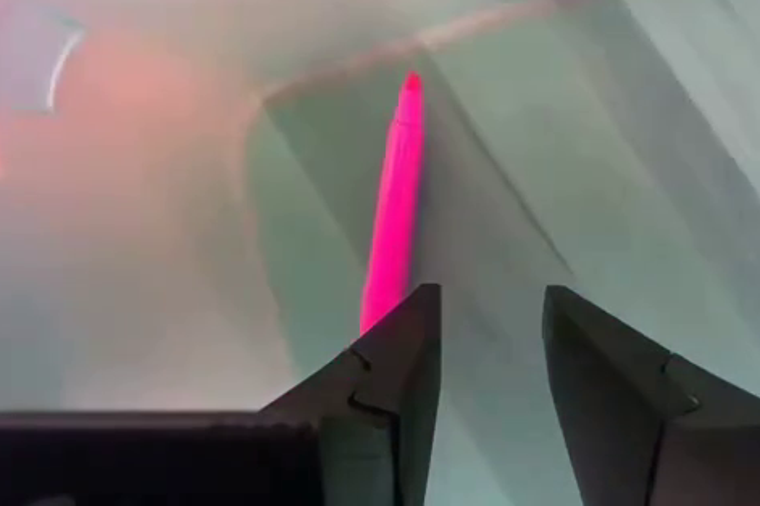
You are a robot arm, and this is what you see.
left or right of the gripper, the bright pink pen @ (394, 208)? left
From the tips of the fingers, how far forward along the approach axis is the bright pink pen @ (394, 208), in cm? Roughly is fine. 2
